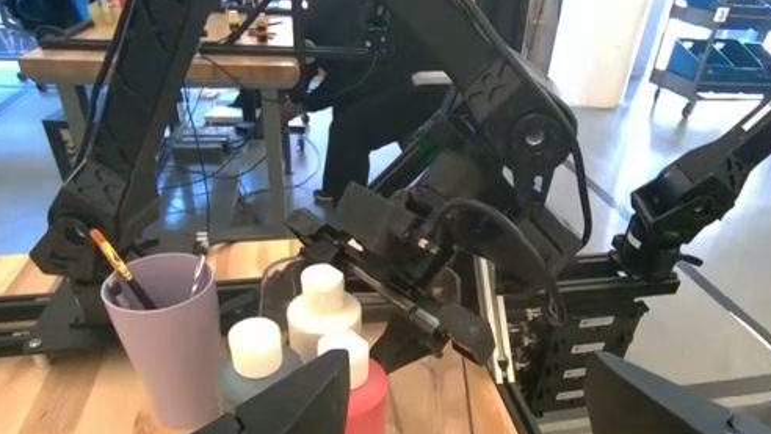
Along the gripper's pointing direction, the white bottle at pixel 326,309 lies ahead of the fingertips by 181 mm.
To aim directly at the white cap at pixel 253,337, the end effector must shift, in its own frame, down.
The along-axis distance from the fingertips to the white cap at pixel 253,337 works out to 152 mm.
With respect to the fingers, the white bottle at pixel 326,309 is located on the left.
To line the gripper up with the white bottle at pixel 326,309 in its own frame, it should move 67 mm to the left and 63 mm down.
